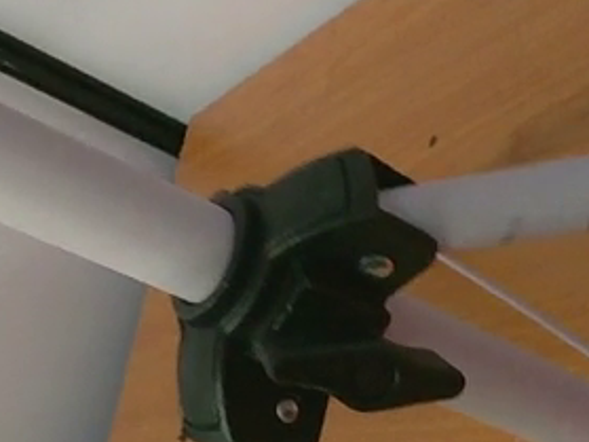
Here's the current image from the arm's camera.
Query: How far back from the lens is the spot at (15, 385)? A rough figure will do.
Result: around 75 cm
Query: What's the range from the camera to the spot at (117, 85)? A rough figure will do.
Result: around 85 cm
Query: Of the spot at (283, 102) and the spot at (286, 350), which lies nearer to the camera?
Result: the spot at (286, 350)
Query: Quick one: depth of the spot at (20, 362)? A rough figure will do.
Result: around 76 cm
